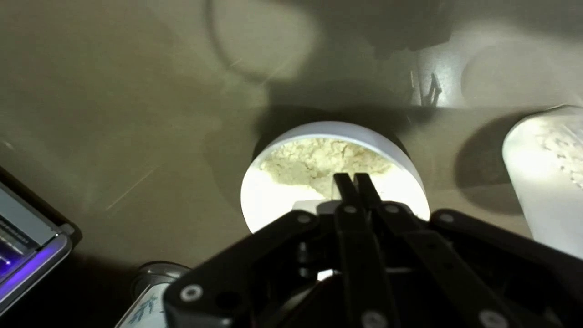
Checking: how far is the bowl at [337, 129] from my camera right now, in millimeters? The bowl at [337, 129] sits about 259 millimeters away.
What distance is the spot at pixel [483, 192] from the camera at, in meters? The camera is 0.31 meters from the spot at pixel [483, 192].
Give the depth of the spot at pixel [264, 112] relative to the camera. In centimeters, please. Roughly 33 centimeters from the viewpoint.
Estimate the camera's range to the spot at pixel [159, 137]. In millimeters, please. 384 millimeters or so.
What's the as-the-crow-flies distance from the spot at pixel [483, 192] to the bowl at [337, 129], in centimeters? Close to 16 centimeters.
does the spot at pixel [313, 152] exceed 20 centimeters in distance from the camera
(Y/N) Y
